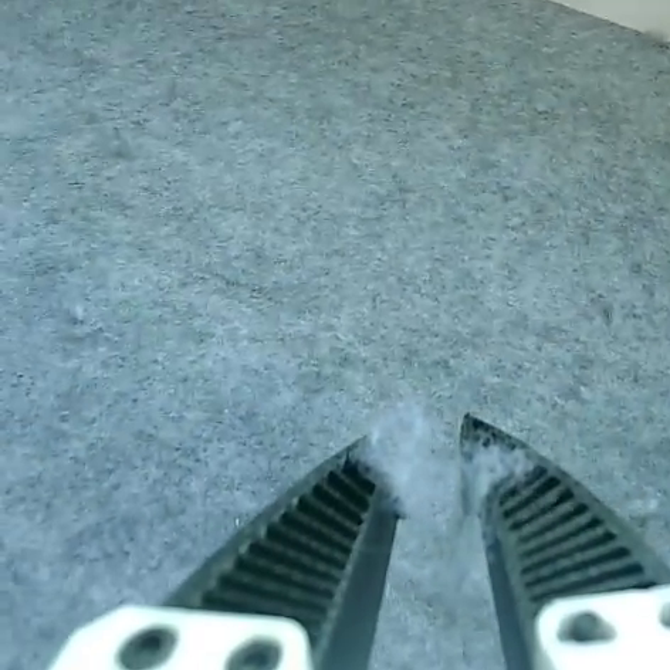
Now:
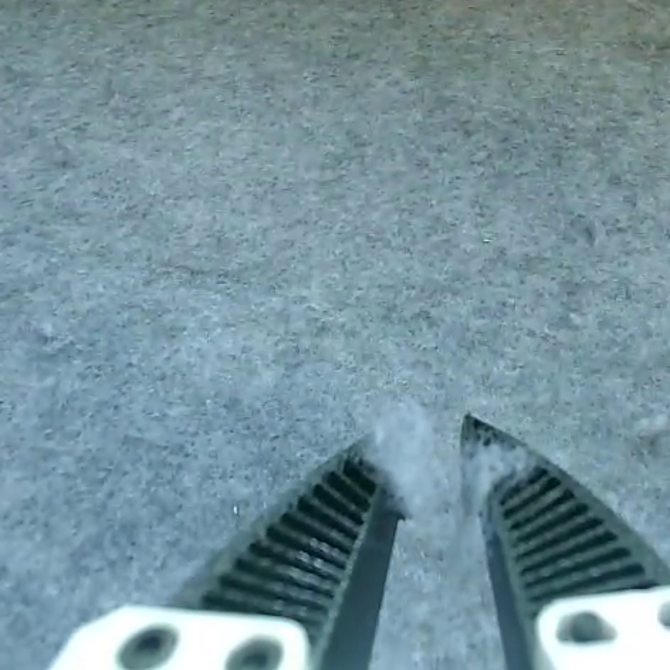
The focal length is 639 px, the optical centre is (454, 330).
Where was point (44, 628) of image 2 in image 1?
[31, 610]
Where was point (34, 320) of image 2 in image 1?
[67, 300]
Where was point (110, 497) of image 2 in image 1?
[115, 489]
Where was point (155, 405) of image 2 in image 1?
[173, 405]
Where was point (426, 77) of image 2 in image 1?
[474, 138]
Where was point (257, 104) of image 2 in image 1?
[312, 133]
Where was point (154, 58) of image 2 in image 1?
[219, 70]
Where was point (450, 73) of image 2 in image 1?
[497, 138]
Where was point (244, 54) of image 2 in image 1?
[307, 84]
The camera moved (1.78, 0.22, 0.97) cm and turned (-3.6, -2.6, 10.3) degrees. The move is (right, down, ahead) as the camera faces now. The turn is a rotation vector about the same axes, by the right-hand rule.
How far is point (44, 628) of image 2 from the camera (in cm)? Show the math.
Match in image 1: (31, 610)
Lens distortion: small
Without the rotation = (31, 610) rotated by (3.6, 2.6, -10.3) degrees = (132, 621)
Disparity in x = 132 − 44 = 88 px
Pixels from centre = 132 − 454 = -322 px
Depth = (focal length × move right − pixels from centre × move ahead) ÷ disparity = (639 × 1.78 − (-322) × 0.97) ÷ 88 = (1137.42 − (-312.34)) ÷ 88 = 1449.76 ÷ 88 = 16.5 cm
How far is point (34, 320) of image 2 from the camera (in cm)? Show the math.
Match in image 1: (67, 300)
Lens distortion: small
Without the rotation = (67, 300) rotated by (3.6, 2.6, -10.3) degrees = (102, 327)
Disparity in x = 102 − 34 = 68 px
Pixels from centre = 102 − 454 = -352 px
Depth = (focal length × move right − pixels from centre × move ahead) ÷ disparity = (639 × 1.78 − (-352) × 0.97) ÷ 68 = (1137.42 − (-341.44)) ÷ 68 = 1478.86 ÷ 68 = 21.7 cm
